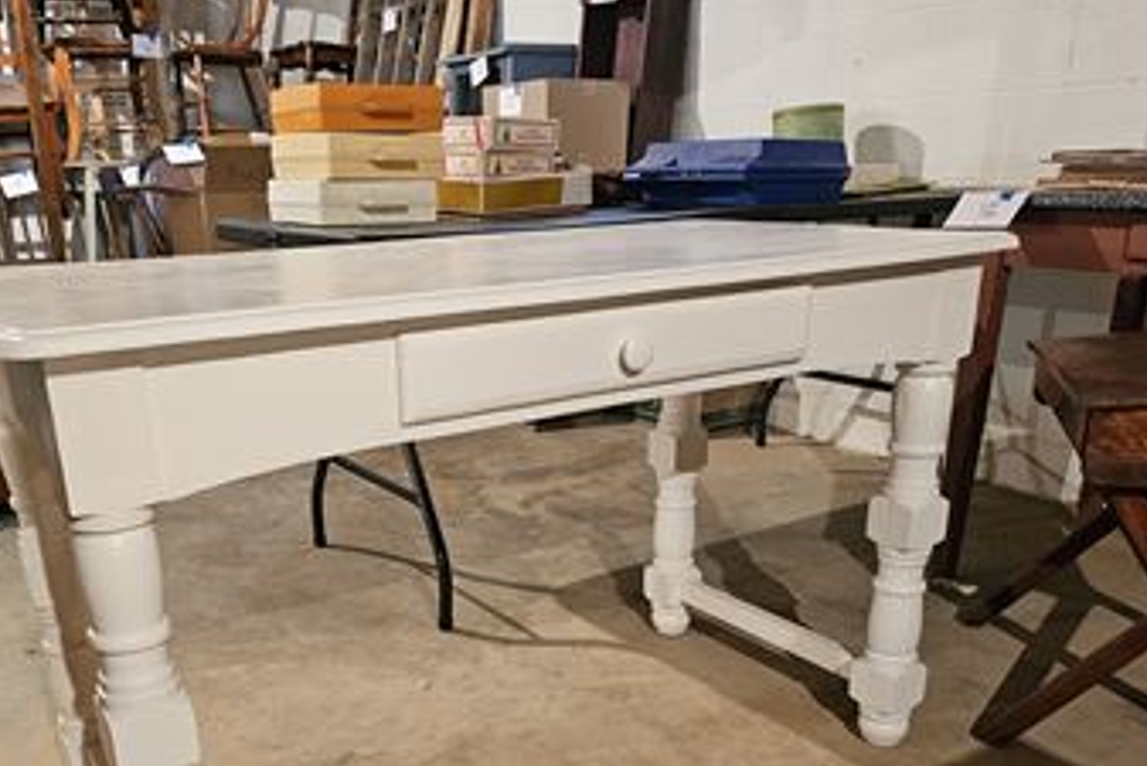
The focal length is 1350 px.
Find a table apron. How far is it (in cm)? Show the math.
Location: (467, 376)
Edge pixels: (59, 437), (971, 301)
Apparent size = sqrt((971 - 59)**2 + (437 - 301)**2) = 922 px
Physical size ~ 95.8 cm
Distance from the camera = focal length * physical size / apparent size = 1350 * 95.8 / 922 = 140.3 cm
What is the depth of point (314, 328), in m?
1.300
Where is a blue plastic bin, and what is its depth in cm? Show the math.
Location: (740, 171)
Edge pixels: (624, 175), (849, 171)
Apparent size = sqrt((849 - 624)**2 + (175 - 171)**2) = 225 px
Physical size ~ 43.3 cm
Distance from the camera = focal length * physical size / apparent size = 1350 * 43.3 / 225 = 259.8 cm
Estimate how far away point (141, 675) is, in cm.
135.0
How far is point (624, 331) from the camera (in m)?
1.529
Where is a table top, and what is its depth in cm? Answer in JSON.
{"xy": [410, 280], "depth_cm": 147.8}
